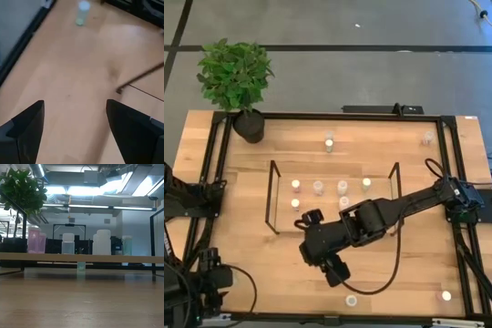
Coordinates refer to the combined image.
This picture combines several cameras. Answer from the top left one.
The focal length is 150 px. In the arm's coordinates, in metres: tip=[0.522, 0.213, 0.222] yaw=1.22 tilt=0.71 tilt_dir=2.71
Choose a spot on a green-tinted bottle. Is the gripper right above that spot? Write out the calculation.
Green-tinted bottle: pixel (82, 11)
Going straight down, the gripper lands at: (60, 125)
Error right in the image ≈ 0.044 m
Error up in the image ≈ 0.249 m
Image right, in the arm's axes = (cos(yaw), sin(yaw)) = (cos(1.22), sin(1.22)) = (0.344, 0.939)
Image up, in the arm's axes = (-sin(yaw), cos(yaw)) = (-0.939, 0.344)
Move = error right × image right + error up × image up = 0.044 × (0.344, 0.939) + 0.249 × (-0.939, 0.344) = (-0.219, 0.127) m
New position = tip + move = (0.522, 0.213) + (-0.219, 0.127) = (0.303, 0.340) m
Distance to move = √((-0.219)² + 0.127²) = 0.253 m
Lined up (within 0.02 m)? 0.253 ≥ 0.02, so no
